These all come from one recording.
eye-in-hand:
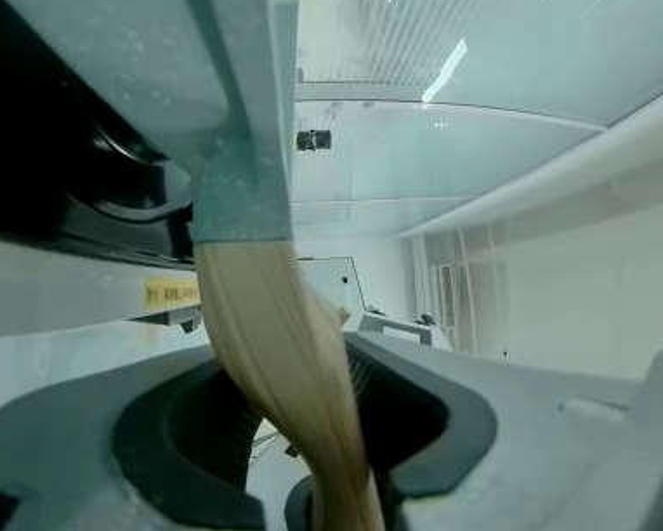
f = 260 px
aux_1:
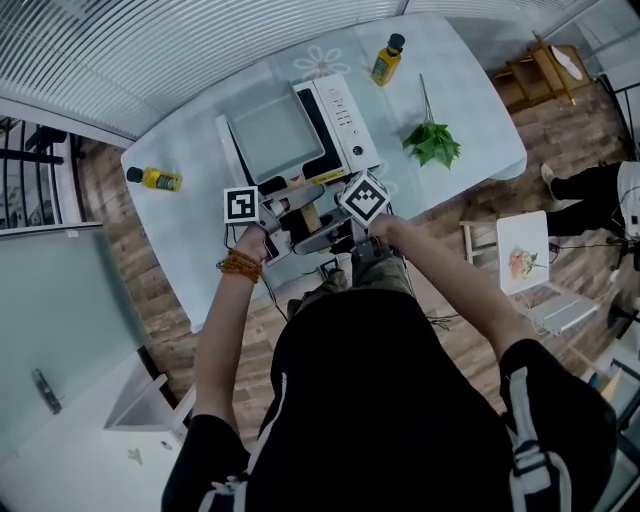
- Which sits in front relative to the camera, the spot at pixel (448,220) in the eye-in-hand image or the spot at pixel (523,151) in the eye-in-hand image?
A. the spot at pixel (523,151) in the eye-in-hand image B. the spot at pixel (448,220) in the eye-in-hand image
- A
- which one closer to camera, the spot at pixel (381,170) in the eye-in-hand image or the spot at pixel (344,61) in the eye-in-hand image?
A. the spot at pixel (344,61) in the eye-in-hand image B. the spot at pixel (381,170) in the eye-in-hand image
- A
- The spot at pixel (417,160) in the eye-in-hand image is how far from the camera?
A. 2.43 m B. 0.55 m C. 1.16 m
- C
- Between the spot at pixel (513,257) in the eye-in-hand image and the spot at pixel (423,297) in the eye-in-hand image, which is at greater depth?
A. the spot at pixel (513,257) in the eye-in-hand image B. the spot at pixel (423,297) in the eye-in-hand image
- B
